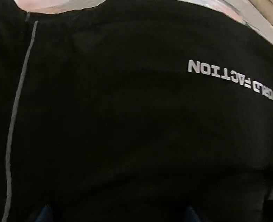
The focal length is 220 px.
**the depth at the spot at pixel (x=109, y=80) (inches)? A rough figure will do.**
Estimated at 5 in.

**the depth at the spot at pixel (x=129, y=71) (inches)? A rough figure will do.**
Estimated at 5 in.

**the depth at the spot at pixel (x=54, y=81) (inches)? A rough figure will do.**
Estimated at 5 in.

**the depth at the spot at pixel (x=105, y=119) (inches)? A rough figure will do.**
Estimated at 5 in.

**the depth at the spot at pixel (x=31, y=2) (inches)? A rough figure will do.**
Estimated at 11 in.

